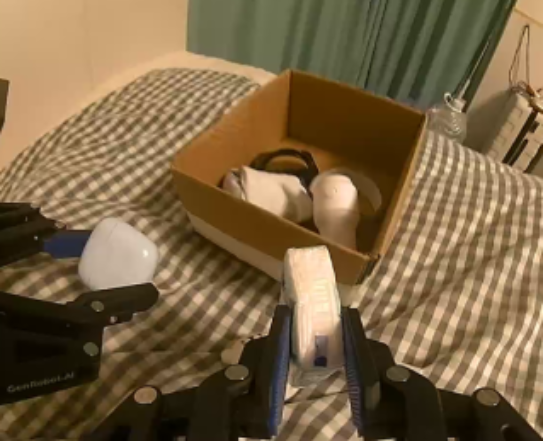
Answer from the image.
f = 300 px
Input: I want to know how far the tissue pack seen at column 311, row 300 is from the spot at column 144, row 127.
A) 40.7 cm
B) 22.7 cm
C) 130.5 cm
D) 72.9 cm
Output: A)
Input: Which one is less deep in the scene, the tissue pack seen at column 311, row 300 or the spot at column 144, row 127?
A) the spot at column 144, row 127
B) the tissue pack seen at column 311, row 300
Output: B)
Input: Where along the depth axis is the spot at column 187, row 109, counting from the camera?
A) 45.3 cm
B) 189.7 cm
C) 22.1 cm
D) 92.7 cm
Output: A)
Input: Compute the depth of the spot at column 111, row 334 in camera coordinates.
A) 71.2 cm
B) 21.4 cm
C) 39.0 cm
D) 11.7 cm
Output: B)
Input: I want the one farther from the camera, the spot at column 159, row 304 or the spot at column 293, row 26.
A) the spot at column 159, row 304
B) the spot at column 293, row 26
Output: B)
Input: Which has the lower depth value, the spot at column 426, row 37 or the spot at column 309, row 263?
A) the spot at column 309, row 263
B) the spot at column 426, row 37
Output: A)
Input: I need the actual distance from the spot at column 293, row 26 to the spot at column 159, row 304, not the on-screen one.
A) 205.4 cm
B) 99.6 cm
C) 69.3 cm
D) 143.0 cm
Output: D)
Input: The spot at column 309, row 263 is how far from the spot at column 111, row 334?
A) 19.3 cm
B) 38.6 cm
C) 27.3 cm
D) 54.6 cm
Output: A)
